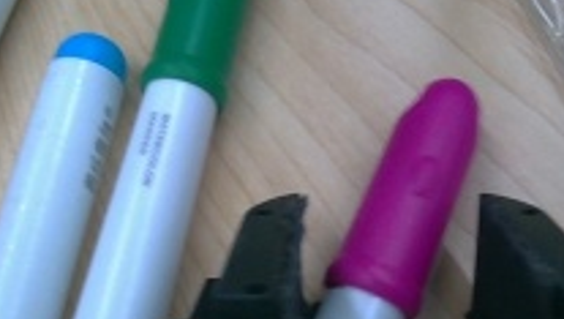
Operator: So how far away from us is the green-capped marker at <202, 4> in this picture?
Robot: 4.9 in
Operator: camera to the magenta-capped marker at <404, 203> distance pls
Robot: 4.1 in
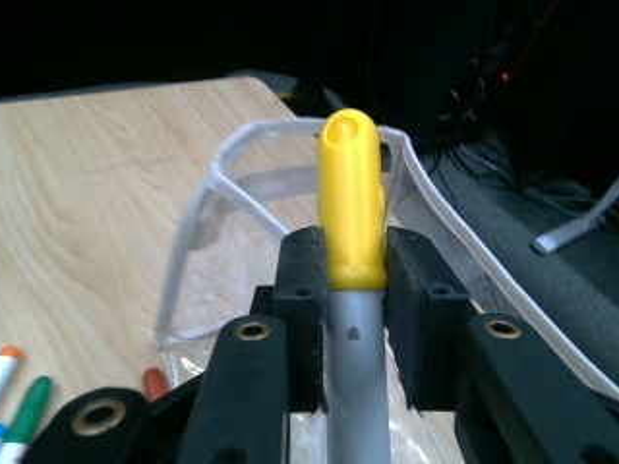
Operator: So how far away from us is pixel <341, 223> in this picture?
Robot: 4.4 in
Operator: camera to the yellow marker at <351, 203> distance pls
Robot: 4.5 in
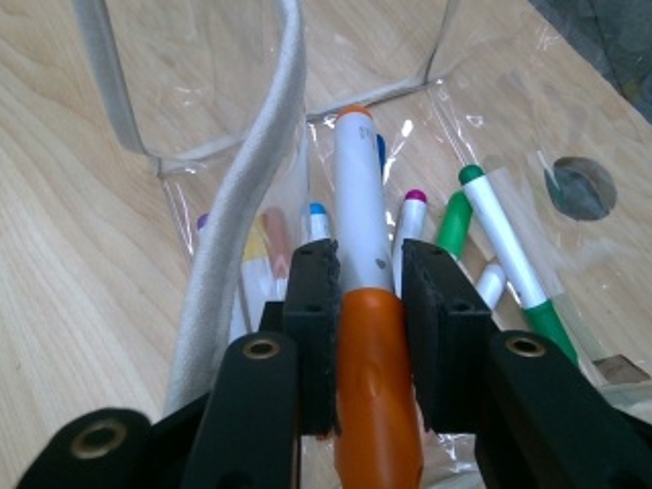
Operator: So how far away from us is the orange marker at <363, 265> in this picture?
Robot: 4.5 in
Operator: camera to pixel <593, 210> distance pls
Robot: 11.7 in
